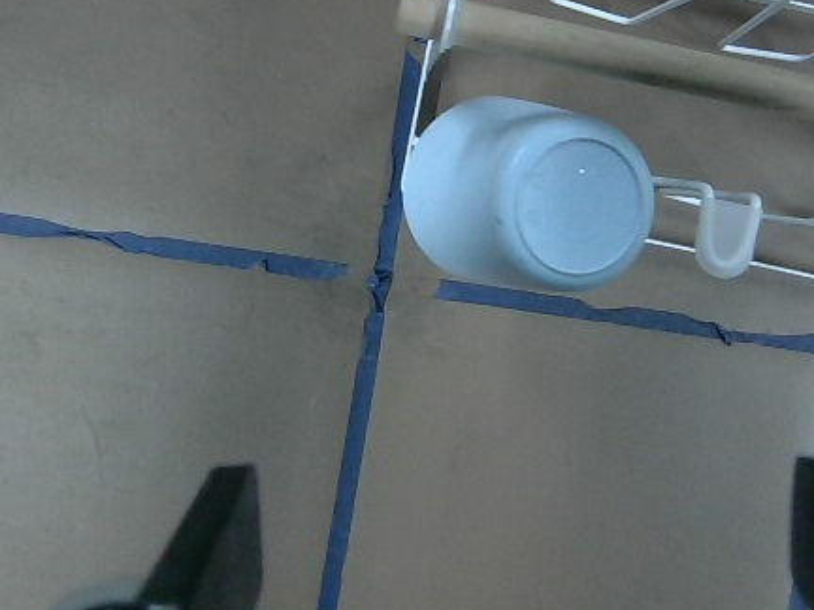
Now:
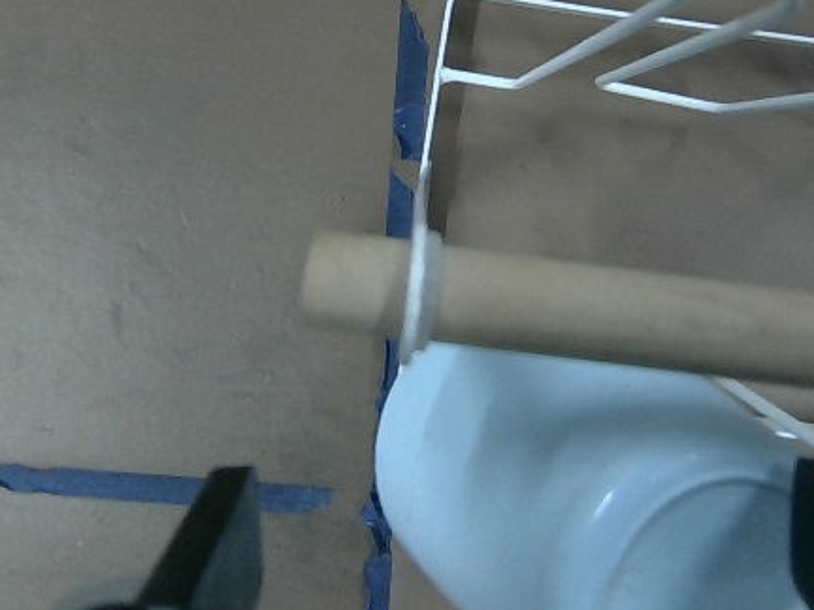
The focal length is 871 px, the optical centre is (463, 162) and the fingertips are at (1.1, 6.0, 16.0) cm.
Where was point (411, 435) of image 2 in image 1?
[426, 159]
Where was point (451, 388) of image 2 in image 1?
[449, 130]
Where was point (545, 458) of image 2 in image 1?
[499, 139]
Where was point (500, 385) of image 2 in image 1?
[476, 121]
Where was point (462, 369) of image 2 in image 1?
[455, 120]
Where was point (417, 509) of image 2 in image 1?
[427, 192]
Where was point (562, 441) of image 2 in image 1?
[508, 128]
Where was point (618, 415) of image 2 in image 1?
[537, 117]
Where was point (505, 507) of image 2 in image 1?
[478, 163]
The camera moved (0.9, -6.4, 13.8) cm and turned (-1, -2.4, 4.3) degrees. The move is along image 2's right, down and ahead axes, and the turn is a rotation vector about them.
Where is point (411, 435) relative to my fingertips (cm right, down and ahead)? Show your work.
Match in image 1: (426, 159)
Lens distortion: small
Without the rotation = (426, 159) rotated by (1, 2.4, -4.3) degrees = (462, 145)
Parallax in y = 145 - 435 = -290 px
Pixels from centre = 145 - 162 = -17 px
Depth = (focal length × move down - pixels from centre × move ahead) / parallax = (871 × (-6.4) - (-17) × 13.8) / (-290) = (-5574.4 - (-234.6)) / (-290) = -5339.8 / (-290) = 18.4 cm
Right of the camera = (x - centre x) × depth / focal length = (411 - 463) × 18.4 / 871 = -1.1 cm
Down from the camera = (y - centre y) × depth / focal length = (435 - 162) × 18.4 / 871 = 5.8 cm
Offset = (right, down, depth) - fingertips = (-1.1, 5.8, 18.4) - (1.1, 6.0, 16.0) = (-2.2, -0.2, 2.4) cm
Is that point where the fingertips would close? no
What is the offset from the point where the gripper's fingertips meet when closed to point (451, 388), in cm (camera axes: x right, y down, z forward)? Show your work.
Match in image 1: (449, 130)
Lens distortion: small
Without the rotation = (449, 130) rotated by (1, 2.4, -4.3) degrees = (483, 115)
Parallax in y = 115 - 388 = -273 px
Pixels from centre = 115 - 162 = -47 px
Depth = (focal length × move down - pixels from centre × move ahead) / parallax = (871 × (-6.4) - (-47) × 13.8) / (-273) = (-5574.4 - (-648.6)) / (-273) = -4925.8 / (-273) = 18.0 cm
Right of the camera = (x - centre x) × depth / focal length = (451 - 463) × 18.0 / 871 = -0.2 cm
Down from the camera = (y - centre y) × depth / focal length = (388 - 162) × 18.0 / 871 = 4.7 cm
Offset = (right, down, depth) - fingertips = (-0.2, 4.7, 18.0) - (1.1, 6.0, 16.0) = (-1.3, -1.3, 2.0) cm
Is that point where the fingertips would close? no
